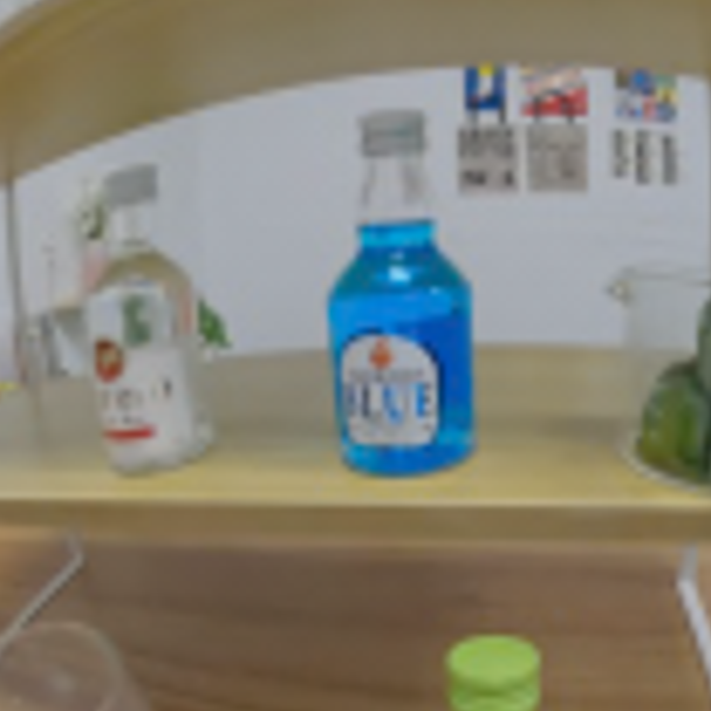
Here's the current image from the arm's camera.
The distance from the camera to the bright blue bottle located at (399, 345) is 15.0 centimetres.
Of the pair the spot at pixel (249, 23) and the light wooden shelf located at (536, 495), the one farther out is the spot at pixel (249, 23).
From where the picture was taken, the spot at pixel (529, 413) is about 20.3 centimetres away.
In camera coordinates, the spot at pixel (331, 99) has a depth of 192.0 centimetres.
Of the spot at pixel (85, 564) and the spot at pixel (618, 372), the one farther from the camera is the spot at pixel (85, 564).
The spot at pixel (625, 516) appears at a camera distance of 12.9 centimetres.
